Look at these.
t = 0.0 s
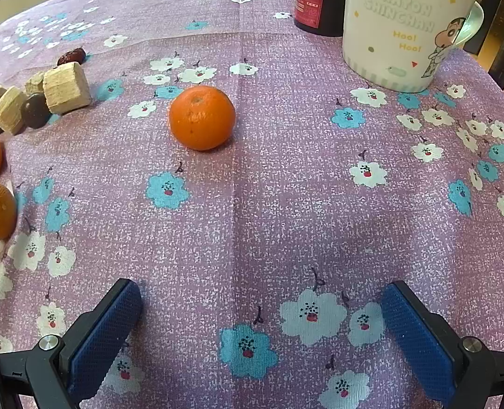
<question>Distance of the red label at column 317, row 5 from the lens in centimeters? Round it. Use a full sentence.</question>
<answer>The photo places the red label at column 317, row 5 at a depth of 21 centimetres.</answer>
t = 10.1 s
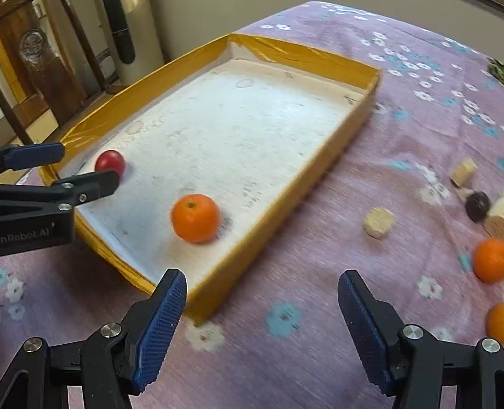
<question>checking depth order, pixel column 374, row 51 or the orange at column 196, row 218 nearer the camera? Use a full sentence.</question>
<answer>Comparing how far pixel column 374, row 51 and the orange at column 196, row 218 are from the camera, the nearer is the orange at column 196, row 218.</answer>
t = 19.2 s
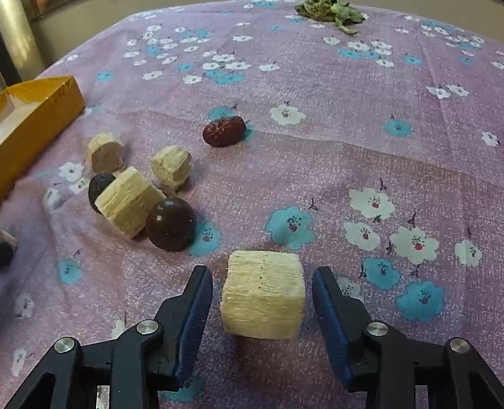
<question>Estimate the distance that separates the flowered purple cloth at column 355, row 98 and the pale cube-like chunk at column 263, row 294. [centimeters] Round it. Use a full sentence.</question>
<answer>The straight-line distance between the flowered purple cloth at column 355, row 98 and the pale cube-like chunk at column 263, row 294 is 19 centimetres.</answer>
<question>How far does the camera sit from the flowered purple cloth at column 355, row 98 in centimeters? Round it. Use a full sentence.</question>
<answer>The depth of the flowered purple cloth at column 355, row 98 is 22 centimetres.</answer>
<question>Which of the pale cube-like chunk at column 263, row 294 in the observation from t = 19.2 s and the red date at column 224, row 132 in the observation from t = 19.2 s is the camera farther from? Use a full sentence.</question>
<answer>Between the pale cube-like chunk at column 263, row 294 in the observation from t = 19.2 s and the red date at column 224, row 132 in the observation from t = 19.2 s, the greater distance from the camera belongs to the red date.</answer>
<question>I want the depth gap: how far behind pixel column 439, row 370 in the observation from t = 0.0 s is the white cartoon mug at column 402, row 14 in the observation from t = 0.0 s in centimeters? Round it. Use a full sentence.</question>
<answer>The distance from the camera to the white cartoon mug at column 402, row 14 in the observation from t = 0.0 s minus the distance to pixel column 439, row 370 in the observation from t = 0.0 s comes out to 7 centimetres.</answer>
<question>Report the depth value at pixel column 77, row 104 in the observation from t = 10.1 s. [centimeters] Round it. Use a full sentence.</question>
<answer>The z-distance from the camera to pixel column 77, row 104 in the observation from t = 10.1 s is 82 centimetres.</answer>
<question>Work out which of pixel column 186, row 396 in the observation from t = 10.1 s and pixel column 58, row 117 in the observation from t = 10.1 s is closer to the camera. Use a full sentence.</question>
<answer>Between pixel column 186, row 396 in the observation from t = 10.1 s and pixel column 58, row 117 in the observation from t = 10.1 s, the lens is nearest to pixel column 186, row 396 in the observation from t = 10.1 s.</answer>
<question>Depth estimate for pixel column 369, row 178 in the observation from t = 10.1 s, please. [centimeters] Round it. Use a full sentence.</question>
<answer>The camera depth at pixel column 369, row 178 in the observation from t = 10.1 s is 23 centimetres.</answer>
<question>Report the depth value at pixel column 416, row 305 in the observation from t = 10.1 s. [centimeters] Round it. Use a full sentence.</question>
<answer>From the lens, pixel column 416, row 305 in the observation from t = 10.1 s is about 16 centimetres away.</answer>
